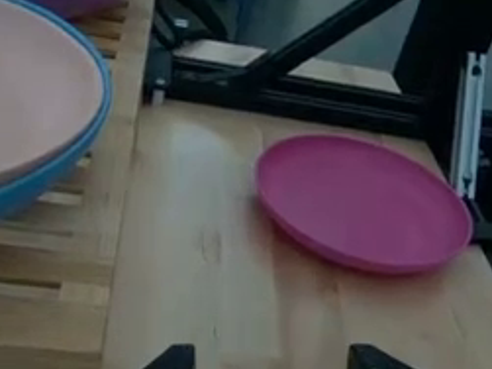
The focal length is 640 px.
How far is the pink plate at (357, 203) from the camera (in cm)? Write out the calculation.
Physical size ~ 19.7 cm
Opposite edges: (257, 170), (467, 241)
Size in the image = sqrt((467 - 257)**2 + (241 - 170)**2) = 222 px
Distance = focal length * physical size / size in the image = 640 * 19.7 / 222 = 56.8 cm
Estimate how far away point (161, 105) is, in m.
0.665
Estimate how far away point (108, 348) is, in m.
0.404
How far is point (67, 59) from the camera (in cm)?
25.3
